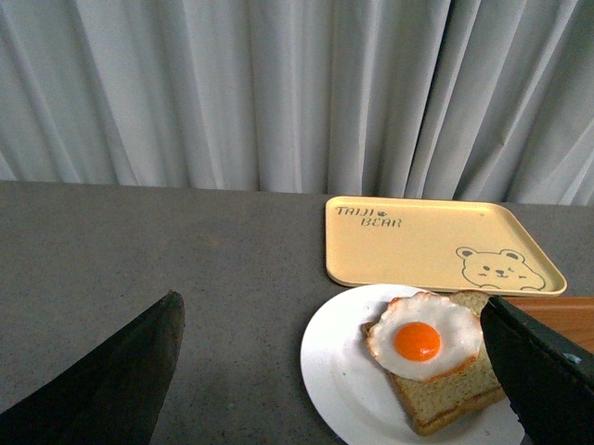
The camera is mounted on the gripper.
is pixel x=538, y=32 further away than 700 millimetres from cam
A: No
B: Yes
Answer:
A
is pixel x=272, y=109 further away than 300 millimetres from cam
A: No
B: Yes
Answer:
B
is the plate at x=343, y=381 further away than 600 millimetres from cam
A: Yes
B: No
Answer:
B
